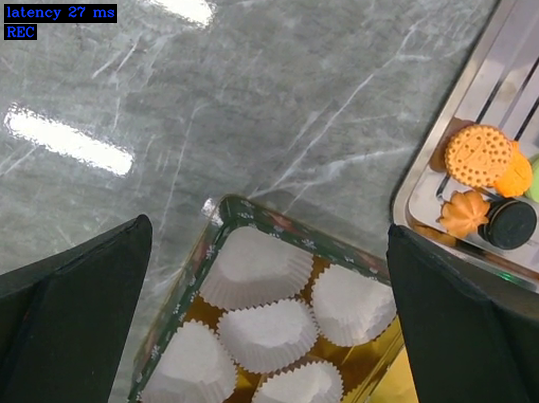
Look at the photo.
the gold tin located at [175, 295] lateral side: left
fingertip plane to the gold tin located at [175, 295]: 44 mm
